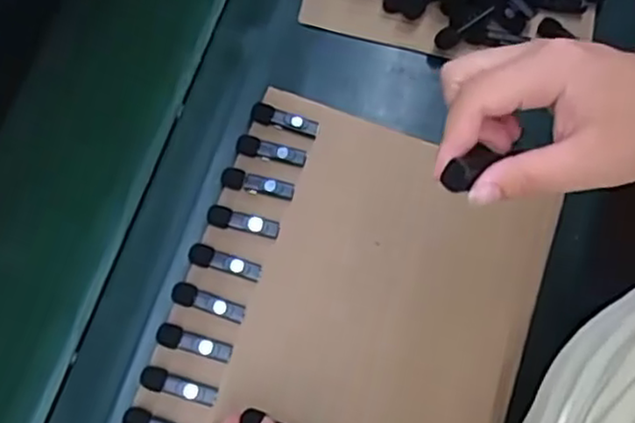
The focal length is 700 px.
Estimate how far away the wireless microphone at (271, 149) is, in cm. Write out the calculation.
Edge pixels: (236, 142), (305, 161)
True size parallel to the image plane ≈ 6.6 cm
Size in pixels = √((305 - 236)² + (161 - 142)²) = 72 px
Depth = focal length × true size / size in pixels = 700 × 6.6 / 72 = 64.2 cm
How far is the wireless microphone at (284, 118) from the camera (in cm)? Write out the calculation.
Edge pixels: (251, 110), (317, 132)
True size parallel to the image plane ≈ 6.6 cm
Size in pixels = √((317 - 251)² + (132 - 110)²) = 70 px
Depth = focal length × true size / size in pixels = 700 × 6.6 / 70 = 66.0 cm
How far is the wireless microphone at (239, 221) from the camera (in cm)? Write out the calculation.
Edge pixels: (208, 213), (279, 231)
True size parallel to the image plane ≈ 6.6 cm
Size in pixels = √((279 - 208)² + (231 - 213)²) = 73 px
Depth = focal length × true size / size in pixels = 700 × 6.6 / 73 = 63.3 cm
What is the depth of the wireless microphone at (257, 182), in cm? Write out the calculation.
Edge pixels: (221, 176), (293, 193)
True size parallel to the image plane ≈ 6.8 cm
Size in pixels = √((293 - 221)² + (193 - 176)²) = 74 px
Depth = focal length × true size / size in pixels = 700 × 6.8 / 74 = 64.3 cm
